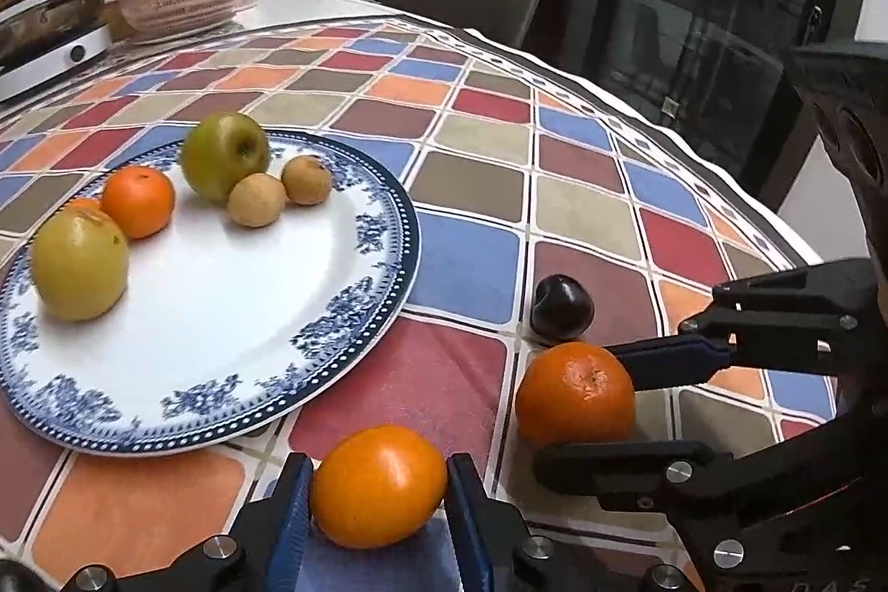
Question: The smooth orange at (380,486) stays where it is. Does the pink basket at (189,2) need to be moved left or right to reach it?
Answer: Right

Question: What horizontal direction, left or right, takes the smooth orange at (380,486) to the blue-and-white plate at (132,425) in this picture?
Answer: Left

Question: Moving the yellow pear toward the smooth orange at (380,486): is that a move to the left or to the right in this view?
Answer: Right

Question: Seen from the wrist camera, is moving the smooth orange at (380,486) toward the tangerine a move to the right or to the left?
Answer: Left

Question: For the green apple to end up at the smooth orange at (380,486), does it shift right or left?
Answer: Right

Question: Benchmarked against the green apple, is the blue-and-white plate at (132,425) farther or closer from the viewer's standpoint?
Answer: Closer

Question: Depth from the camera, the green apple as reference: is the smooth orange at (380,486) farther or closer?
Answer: Closer

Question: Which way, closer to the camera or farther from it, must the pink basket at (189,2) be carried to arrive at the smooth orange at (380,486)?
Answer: Closer

